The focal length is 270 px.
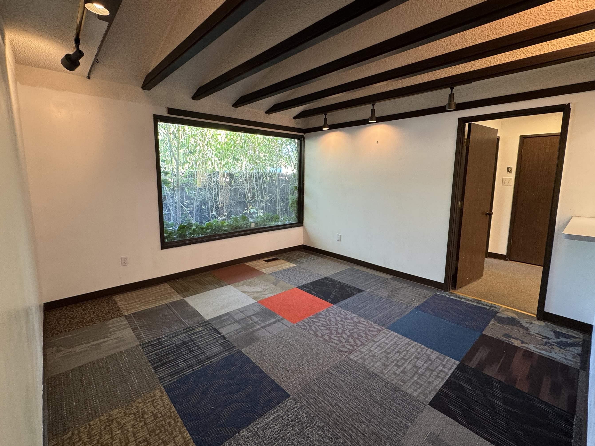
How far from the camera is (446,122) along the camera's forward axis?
11.1 ft

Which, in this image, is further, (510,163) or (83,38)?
(510,163)

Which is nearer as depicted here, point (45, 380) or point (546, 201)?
point (45, 380)

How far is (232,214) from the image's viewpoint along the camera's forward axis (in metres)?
4.17

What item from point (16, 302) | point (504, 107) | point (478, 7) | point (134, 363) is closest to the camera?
point (16, 302)

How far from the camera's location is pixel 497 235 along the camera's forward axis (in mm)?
5074

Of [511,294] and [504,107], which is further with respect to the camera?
[511,294]

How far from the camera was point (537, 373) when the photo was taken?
222 cm

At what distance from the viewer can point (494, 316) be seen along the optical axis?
3040 mm

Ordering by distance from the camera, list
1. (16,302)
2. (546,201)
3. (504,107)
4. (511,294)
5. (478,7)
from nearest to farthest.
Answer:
(16,302), (478,7), (504,107), (511,294), (546,201)

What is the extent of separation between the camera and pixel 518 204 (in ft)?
15.7

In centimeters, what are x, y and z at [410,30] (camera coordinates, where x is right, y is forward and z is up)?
(81, 194, 140)

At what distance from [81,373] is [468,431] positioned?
262 cm

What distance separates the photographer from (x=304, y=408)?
5.84ft

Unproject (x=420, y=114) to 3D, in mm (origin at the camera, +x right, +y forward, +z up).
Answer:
(1563, 3523, 1410)

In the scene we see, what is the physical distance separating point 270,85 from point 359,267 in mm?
2974

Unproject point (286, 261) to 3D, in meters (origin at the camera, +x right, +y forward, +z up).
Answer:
(-0.22, 4.60, -0.63)

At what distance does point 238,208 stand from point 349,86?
2.37 meters

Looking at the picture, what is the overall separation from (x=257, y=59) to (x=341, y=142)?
2411 millimetres

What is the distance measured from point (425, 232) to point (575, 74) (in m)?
2.04

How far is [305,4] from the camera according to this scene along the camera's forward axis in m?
1.91

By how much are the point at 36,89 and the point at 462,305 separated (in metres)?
5.02

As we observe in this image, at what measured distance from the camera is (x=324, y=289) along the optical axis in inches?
140
